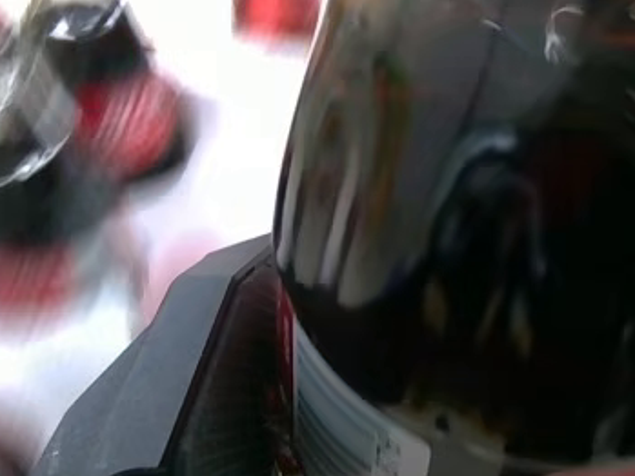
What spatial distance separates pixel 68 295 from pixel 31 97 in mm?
63

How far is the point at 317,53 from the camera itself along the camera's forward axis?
0.066m

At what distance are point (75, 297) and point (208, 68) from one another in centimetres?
13.1

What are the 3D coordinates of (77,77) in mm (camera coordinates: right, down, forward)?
(-88, -60, 276)

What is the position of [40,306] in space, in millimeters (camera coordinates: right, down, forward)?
(-84, 21, 236)

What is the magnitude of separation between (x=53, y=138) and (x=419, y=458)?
193mm

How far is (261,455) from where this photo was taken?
0.081 m

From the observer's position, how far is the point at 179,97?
31.2 centimetres

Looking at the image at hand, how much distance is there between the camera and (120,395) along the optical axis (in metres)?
0.068

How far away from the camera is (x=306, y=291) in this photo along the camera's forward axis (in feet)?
0.212

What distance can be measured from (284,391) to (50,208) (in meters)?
0.172

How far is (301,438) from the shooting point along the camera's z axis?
0.236 ft

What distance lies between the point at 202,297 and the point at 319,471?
0.071 feet

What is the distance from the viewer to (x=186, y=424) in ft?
0.212

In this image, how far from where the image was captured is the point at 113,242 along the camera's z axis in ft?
0.801

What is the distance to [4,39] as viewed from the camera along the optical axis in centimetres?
19.5

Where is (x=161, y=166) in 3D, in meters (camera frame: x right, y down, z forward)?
(-0.063, -0.030, 0.307)
